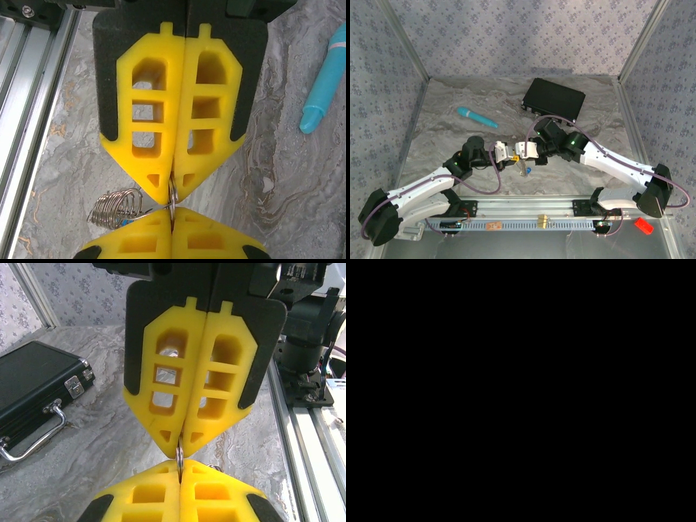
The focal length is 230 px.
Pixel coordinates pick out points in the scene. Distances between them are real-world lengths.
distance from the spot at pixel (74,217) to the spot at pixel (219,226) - 21.7cm.
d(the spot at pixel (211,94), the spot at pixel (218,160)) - 2.5cm.
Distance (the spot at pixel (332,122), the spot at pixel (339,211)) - 14.2cm.
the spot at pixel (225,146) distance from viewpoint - 8.4cm.
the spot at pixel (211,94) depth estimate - 7.7cm.
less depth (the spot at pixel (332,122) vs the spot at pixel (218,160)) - The spot at pixel (218,160).
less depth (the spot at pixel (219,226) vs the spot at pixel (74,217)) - The spot at pixel (219,226).
